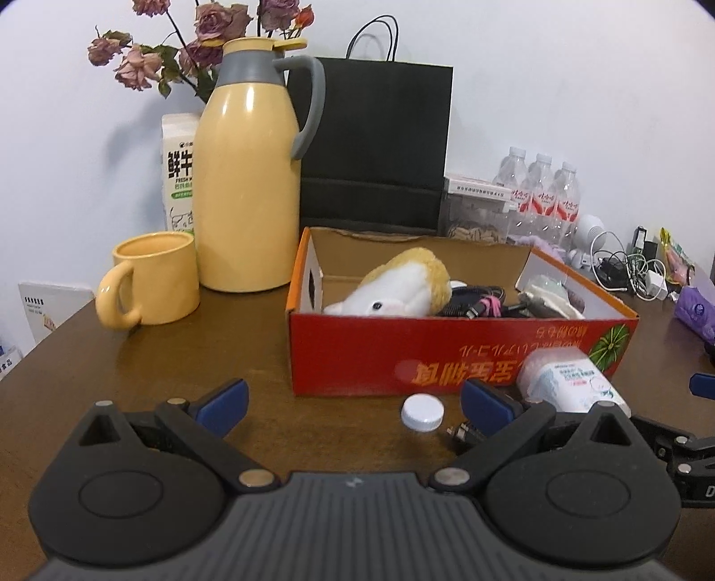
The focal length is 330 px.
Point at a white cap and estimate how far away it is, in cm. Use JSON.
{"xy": [423, 412], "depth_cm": 21.7}
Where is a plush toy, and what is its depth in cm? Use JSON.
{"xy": [410, 285], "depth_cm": 25.3}
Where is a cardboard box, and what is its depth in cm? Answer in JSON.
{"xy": [338, 355], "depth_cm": 22.0}
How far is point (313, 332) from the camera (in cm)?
21.0
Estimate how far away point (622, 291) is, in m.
0.536
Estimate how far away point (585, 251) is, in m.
0.578
